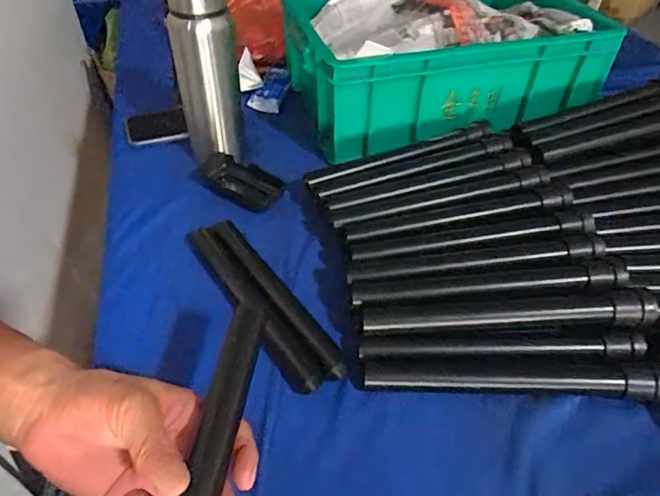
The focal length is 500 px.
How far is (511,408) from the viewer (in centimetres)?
40.3

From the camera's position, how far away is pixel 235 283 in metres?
0.49

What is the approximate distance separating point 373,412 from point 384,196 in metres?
0.23

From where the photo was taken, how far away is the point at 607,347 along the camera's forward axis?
426 mm

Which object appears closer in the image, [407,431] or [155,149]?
[407,431]

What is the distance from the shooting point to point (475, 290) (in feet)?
1.47

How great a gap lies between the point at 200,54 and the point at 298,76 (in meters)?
0.26

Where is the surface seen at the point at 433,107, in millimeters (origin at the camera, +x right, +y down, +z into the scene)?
(130, -178, 627)

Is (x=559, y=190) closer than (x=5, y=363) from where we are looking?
No

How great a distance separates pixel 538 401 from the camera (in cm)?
40.7

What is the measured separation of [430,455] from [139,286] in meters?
0.32

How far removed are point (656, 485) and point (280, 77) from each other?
27.71 inches

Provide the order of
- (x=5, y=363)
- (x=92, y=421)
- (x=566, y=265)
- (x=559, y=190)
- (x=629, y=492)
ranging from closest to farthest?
(x=92, y=421) < (x=5, y=363) < (x=629, y=492) < (x=566, y=265) < (x=559, y=190)

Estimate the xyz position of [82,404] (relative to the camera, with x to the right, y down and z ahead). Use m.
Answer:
(-0.148, 0.093, 0.296)

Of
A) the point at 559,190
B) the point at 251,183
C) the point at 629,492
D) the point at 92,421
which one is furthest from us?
the point at 251,183

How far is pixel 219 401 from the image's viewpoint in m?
0.41

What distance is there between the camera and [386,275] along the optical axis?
0.47 meters

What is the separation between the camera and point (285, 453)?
386 millimetres

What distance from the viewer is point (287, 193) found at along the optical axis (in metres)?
0.59

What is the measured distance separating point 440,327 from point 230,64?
15.25 inches

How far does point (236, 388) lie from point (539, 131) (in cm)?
45.9

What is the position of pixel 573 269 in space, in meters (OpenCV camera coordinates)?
(0.222, 0.020, 0.453)
